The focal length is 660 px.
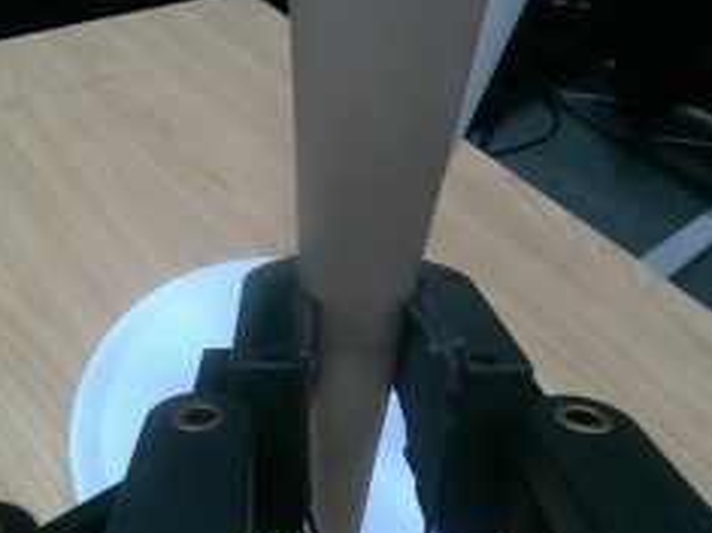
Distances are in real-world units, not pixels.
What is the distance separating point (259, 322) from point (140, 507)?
0.104ft

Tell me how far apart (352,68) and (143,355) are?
10.41 inches

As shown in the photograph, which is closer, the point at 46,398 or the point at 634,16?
the point at 46,398

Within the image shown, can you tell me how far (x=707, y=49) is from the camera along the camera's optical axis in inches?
62.67

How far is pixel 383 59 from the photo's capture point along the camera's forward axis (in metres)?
0.068

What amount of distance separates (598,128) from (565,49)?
0.241 m

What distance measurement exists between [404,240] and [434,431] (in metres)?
0.024

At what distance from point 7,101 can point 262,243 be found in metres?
0.213

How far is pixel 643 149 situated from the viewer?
6.268ft

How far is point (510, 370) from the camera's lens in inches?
2.99

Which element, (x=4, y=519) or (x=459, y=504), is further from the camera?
(x=459, y=504)

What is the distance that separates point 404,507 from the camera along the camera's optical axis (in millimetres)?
284

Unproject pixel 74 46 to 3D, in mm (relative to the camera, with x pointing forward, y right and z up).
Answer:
(500, -221, 173)

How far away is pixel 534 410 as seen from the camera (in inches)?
2.90

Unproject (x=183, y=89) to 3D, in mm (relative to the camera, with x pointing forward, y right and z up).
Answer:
(491, -131, 134)

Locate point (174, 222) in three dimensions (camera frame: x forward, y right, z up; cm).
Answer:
(38.9, -11.0, 2.6)

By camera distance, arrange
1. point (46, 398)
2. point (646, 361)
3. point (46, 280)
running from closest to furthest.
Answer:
point (46, 398)
point (46, 280)
point (646, 361)

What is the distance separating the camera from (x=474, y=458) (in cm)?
7.9

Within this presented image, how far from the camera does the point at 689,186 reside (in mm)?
1824

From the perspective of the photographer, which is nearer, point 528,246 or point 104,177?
point 104,177

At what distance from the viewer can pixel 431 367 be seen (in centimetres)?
8.4

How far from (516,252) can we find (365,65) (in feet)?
1.275

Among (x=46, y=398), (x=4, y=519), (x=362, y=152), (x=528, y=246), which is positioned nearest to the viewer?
(x=4, y=519)
